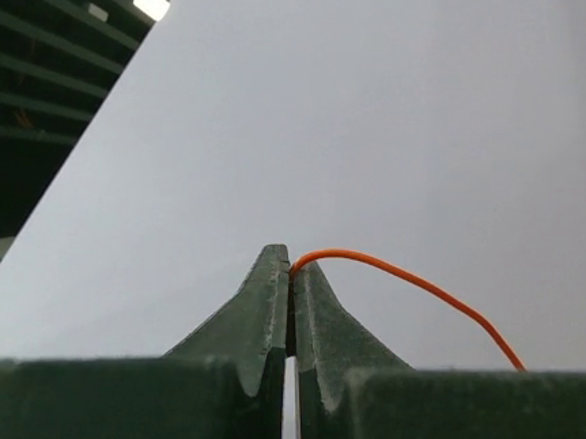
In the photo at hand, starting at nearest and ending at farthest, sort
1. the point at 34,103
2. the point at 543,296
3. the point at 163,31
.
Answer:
the point at 543,296 → the point at 163,31 → the point at 34,103

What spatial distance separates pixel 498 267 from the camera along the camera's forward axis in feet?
2.23

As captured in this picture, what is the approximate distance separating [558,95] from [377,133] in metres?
0.21

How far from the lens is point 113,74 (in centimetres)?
301.9

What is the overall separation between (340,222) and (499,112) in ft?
0.74

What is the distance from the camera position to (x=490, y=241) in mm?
680

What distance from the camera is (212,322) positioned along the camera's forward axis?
9.6 centimetres

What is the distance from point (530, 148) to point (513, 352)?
0.23 meters

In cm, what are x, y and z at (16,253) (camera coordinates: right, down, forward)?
(-35.3, 4.3, 75.3)

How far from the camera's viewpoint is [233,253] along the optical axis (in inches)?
28.25

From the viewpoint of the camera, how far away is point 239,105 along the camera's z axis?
2.328 ft

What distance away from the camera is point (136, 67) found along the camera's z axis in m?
0.72

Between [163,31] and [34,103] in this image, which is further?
[34,103]

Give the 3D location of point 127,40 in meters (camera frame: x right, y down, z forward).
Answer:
(-0.832, -0.902, 2.903)

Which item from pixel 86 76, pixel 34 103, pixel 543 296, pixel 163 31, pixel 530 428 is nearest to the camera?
pixel 530 428

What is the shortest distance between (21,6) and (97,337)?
1913 millimetres

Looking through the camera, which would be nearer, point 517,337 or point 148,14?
point 517,337

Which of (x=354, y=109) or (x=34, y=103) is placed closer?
(x=354, y=109)

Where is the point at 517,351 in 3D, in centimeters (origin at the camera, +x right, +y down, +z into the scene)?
(25.8, 15.1, 68.1)

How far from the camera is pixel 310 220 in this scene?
0.70m

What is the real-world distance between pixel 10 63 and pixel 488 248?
7.220ft

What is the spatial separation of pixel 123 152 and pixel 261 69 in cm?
20.1

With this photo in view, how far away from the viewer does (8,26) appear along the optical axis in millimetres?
2144
